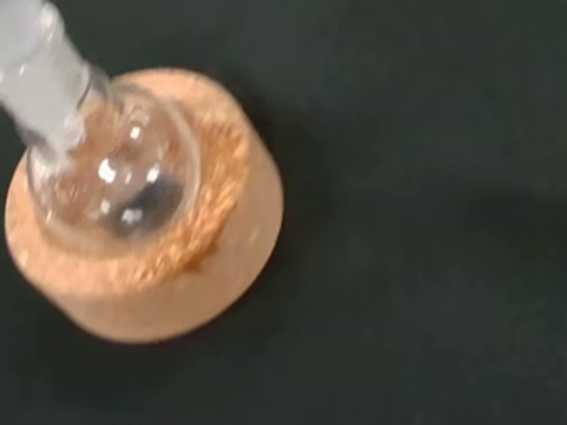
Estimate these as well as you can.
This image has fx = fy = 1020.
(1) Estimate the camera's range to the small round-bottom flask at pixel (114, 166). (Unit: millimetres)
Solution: 266
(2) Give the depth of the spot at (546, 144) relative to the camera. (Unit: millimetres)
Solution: 289
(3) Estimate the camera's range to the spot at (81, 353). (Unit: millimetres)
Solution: 299
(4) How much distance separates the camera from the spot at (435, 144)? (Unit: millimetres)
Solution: 300
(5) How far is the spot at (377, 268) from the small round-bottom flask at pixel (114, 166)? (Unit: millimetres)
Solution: 77
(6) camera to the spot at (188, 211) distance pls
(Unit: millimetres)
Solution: 275
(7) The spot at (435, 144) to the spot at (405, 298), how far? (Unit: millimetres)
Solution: 50
